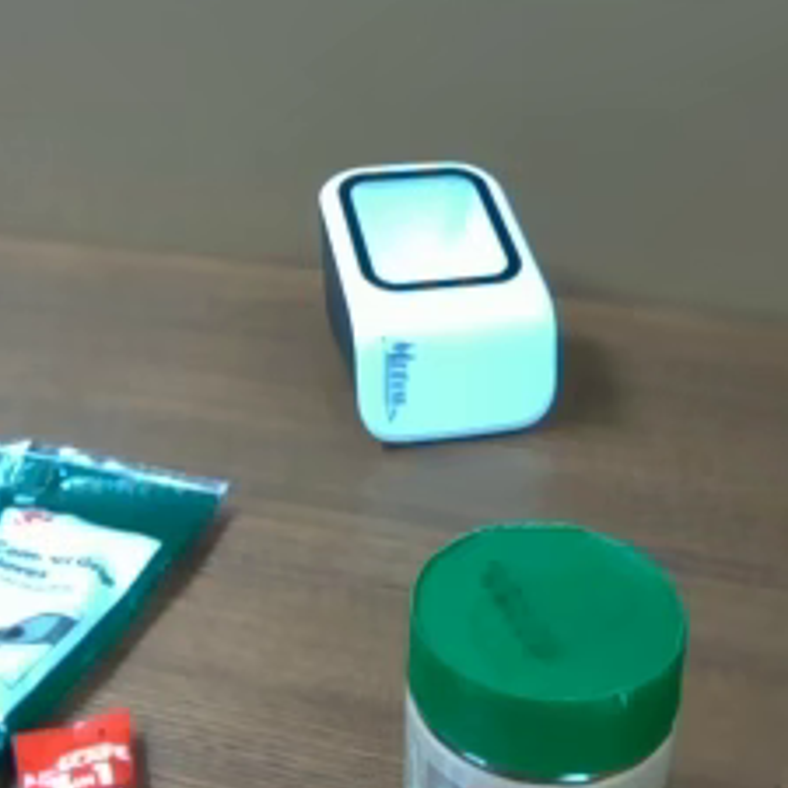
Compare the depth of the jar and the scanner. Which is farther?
The scanner.

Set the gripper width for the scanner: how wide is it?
About 0.095m.

